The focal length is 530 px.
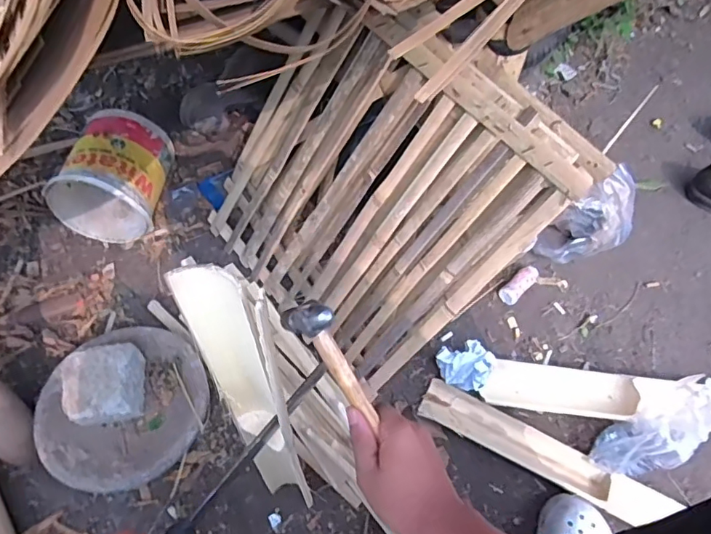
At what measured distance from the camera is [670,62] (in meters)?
1.350

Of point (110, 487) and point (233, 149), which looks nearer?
point (110, 487)

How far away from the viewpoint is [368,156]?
81.9 cm

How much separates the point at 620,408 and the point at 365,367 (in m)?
0.433

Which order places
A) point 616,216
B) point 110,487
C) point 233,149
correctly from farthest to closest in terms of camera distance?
point 233,149 → point 616,216 → point 110,487

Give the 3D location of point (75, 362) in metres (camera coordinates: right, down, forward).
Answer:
(-0.408, 0.140, 0.776)

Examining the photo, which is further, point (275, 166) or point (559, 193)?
point (275, 166)

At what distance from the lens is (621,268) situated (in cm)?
105.4

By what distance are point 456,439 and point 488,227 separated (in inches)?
14.42

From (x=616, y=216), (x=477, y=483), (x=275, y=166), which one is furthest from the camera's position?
(x=616, y=216)

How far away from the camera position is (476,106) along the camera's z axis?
0.696 metres

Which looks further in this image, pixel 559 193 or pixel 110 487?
pixel 110 487

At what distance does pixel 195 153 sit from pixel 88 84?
349 mm

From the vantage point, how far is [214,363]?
1.734 feet

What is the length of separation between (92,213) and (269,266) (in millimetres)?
365

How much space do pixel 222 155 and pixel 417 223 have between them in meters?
0.562

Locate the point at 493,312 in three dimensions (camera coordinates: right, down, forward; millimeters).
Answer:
(259, 84, 987)

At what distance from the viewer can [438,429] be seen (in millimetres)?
854

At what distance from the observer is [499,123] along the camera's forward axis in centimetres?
68.3

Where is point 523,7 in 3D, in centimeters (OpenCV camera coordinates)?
(21.1, -32.6, 65.8)

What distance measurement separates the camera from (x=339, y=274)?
88.3 centimetres

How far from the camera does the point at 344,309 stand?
88.3 cm

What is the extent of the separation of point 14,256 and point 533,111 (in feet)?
3.089
